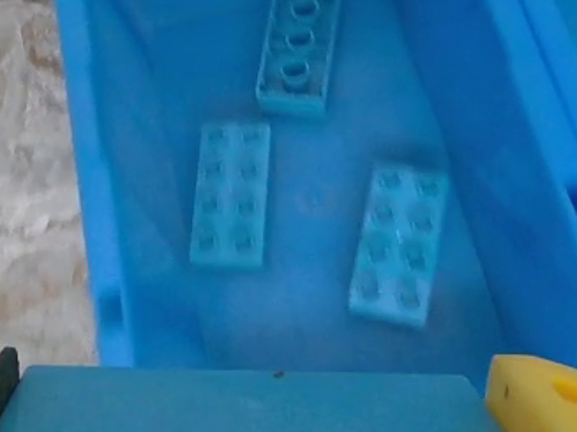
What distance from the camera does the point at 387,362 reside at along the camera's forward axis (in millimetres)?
303

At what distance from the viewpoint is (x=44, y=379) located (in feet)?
0.28

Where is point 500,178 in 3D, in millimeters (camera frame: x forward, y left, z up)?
(255, -76, 14)

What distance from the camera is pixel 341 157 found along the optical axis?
324 millimetres

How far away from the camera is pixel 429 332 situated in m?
0.30

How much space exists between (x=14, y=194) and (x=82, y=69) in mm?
135

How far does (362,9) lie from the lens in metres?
0.34

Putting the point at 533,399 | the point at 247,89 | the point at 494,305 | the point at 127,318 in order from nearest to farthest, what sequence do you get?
the point at 533,399
the point at 127,318
the point at 494,305
the point at 247,89

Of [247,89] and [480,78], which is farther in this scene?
[247,89]

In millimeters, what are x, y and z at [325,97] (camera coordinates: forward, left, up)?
(330, -17, 57)

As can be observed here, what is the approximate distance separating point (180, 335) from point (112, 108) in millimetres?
90

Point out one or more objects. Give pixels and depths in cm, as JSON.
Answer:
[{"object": "blue rectangular plastic bin", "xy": [83, 104], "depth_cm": 22.3}, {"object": "teal-blue studded plastic brick", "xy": [247, 429], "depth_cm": 8.0}, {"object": "divider wall", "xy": [512, 32], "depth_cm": 21.8}]

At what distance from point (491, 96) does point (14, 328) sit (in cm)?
23.3

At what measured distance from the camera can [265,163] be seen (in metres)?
0.31

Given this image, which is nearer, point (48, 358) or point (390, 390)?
point (390, 390)

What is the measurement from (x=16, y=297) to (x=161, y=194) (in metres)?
0.10

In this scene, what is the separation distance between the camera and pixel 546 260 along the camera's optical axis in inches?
9.10

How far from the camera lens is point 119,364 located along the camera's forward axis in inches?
7.96
